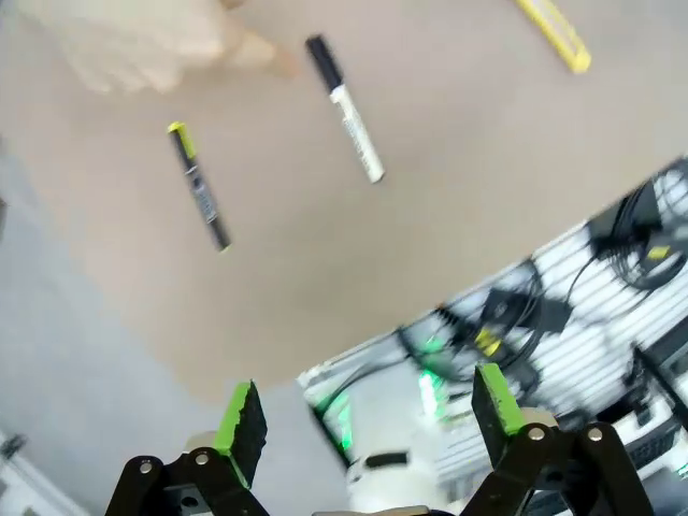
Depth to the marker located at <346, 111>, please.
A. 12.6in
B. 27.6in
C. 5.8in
A
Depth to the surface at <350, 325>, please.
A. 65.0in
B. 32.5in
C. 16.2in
C
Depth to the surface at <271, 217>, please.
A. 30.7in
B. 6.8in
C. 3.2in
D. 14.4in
D
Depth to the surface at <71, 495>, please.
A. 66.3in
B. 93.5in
B
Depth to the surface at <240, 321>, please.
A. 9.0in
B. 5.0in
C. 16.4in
C
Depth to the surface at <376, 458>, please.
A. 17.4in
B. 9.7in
A
